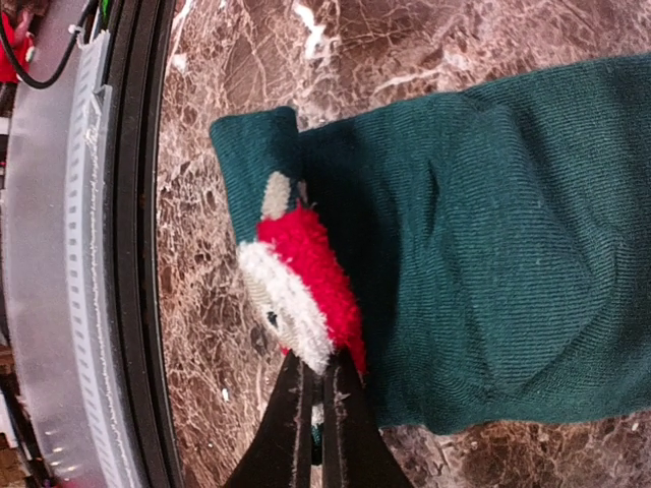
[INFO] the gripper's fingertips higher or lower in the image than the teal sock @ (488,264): lower
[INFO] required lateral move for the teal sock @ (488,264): right
